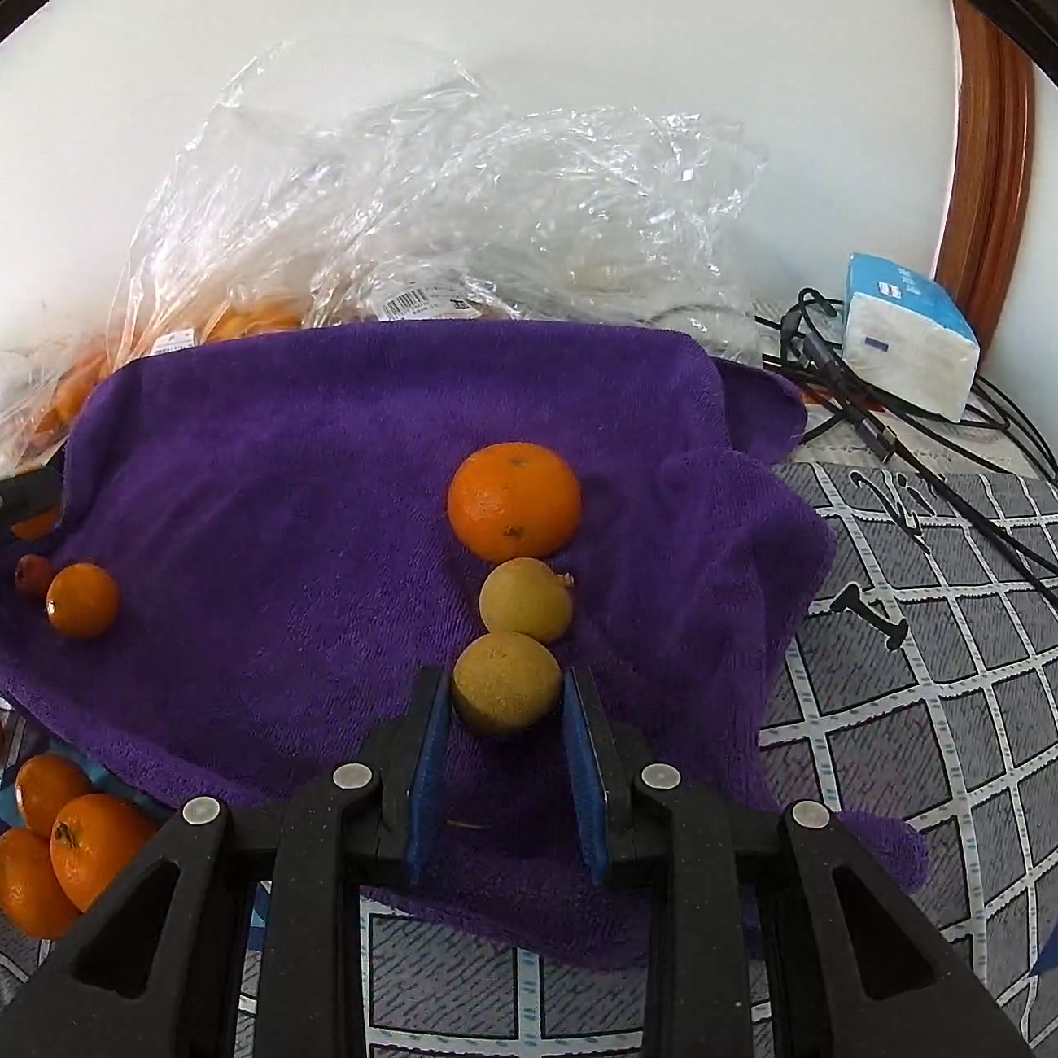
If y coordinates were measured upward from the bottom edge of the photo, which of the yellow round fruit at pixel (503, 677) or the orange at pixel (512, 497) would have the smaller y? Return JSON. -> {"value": "the yellow round fruit"}
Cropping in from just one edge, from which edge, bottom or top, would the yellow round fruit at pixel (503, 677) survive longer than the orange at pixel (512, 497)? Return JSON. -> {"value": "top"}
